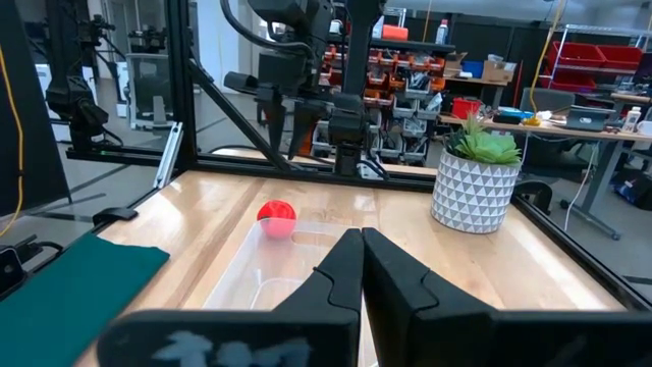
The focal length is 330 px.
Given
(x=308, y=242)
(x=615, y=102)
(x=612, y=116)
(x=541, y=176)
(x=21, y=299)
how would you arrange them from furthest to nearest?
(x=615, y=102) → (x=541, y=176) → (x=612, y=116) → (x=308, y=242) → (x=21, y=299)

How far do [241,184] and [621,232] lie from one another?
3.112 m

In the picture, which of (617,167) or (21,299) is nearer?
(21,299)

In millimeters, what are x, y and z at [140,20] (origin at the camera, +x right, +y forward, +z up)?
(-2082, 3628, 1828)

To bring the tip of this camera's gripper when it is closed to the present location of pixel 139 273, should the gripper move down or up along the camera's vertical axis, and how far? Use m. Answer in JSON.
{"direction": "down", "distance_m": 0.086}

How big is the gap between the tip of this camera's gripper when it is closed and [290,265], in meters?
0.355

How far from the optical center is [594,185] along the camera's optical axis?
2784 mm

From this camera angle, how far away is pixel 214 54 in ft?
15.944

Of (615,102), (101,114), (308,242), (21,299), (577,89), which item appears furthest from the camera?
(577,89)

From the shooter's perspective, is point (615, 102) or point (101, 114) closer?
point (101, 114)

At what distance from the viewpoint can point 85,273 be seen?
374mm

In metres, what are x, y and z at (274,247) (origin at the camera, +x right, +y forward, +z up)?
(-0.079, 0.487, -0.090)

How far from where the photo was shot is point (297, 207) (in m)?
0.616

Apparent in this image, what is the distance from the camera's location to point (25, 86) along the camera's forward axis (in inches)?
78.21

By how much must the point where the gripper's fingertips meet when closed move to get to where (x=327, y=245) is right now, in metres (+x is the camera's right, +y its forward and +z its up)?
(-0.011, 0.393, -0.071)

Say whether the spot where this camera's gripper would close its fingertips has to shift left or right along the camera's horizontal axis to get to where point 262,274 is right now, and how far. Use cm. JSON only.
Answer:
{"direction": "left", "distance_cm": 9.5}

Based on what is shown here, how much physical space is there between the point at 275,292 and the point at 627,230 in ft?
10.796

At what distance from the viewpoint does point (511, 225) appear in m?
0.617

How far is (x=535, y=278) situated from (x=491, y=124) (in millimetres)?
2037

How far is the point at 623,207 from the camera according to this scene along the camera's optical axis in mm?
3053

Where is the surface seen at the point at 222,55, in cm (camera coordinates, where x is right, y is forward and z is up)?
(-156.0, 487.3, 193.0)

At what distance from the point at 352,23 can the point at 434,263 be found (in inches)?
18.22

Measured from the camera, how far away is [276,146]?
0.461m

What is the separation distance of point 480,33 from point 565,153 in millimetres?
1600

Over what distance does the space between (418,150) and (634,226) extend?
1.982 metres

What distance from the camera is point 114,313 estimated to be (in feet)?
1.095
